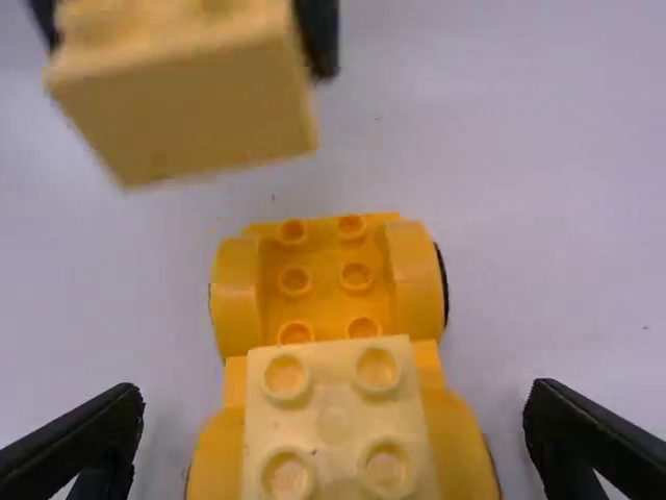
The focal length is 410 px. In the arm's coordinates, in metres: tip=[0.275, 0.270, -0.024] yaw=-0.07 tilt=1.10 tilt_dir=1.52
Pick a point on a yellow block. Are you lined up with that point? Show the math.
Yellow block: pixel (177, 88)
Going straight down, the gripper lands at: (337, 404)
Gap right in the picture ≈ -0.018 m
Gap up in the picture ≈ 0.021 m
Picture right, in the arm's axes = (cos(yaw), sin(yaw)) = (cos(-0.07), sin(-0.07)) = (0.998, -0.070)
Picture up, in the arm's axes = (-sin(yaw), cos(yaw)) = (0.070, 0.998)
Move = gap right · picture right + gap up · picture up = -0.018 · (0.998, -0.070) + 0.021 · (0.070, 0.998) = (-0.016, 0.022) m
New position = tip + move = (0.275, 0.270) + (-0.016, 0.022) = (0.259, 0.292) m
Length of the move = √((-0.016)² + 0.022²) = 0.027 m
Lined up (within 0.02 m)? 0.027 ≥ 0.02, so no
